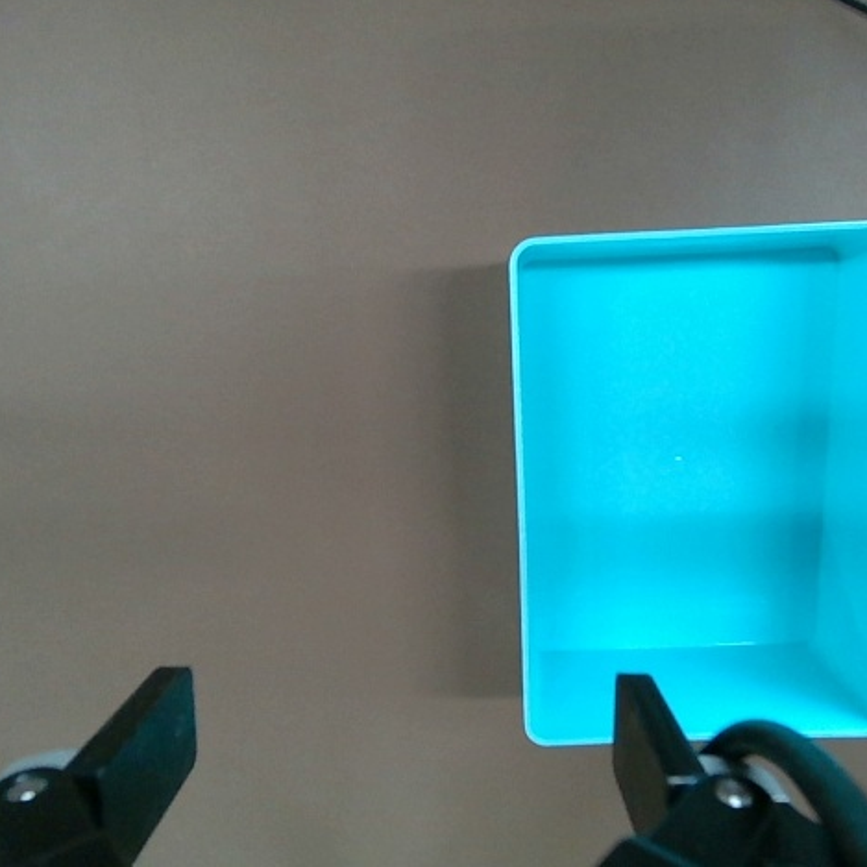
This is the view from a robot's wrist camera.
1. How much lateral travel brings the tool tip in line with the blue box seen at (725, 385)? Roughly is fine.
Right: 0.20 meters
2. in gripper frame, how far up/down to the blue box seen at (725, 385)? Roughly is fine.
Up: 0.05 meters
